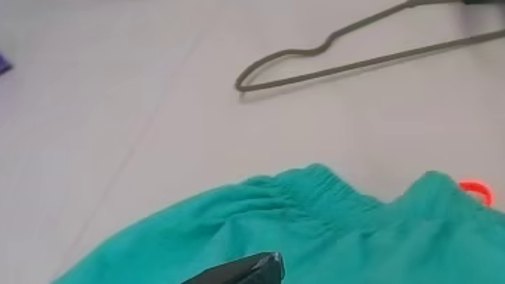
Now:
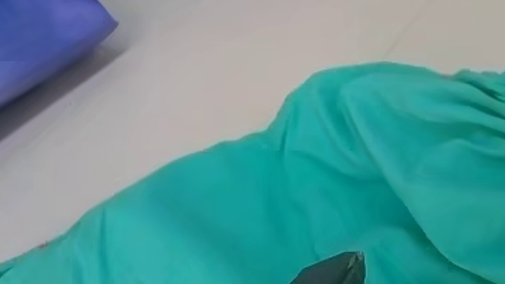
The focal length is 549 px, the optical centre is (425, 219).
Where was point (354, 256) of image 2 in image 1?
on the gripper
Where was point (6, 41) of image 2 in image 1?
out of view
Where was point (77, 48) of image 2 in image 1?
out of view
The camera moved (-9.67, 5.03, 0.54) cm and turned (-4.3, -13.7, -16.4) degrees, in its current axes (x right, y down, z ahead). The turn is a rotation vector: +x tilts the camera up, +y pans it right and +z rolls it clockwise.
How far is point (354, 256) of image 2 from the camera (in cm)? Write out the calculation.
In image 1: it moves with the camera, so can't triangulate
Depth ~ 9.5 cm
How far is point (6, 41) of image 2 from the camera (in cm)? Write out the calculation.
In image 1: out of view, so can't triangulate
Depth ~ 32.3 cm
